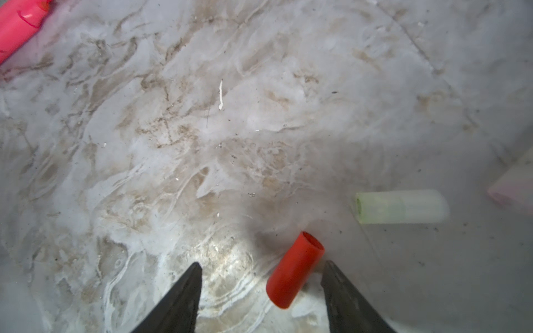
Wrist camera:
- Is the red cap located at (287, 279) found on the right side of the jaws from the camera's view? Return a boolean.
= True
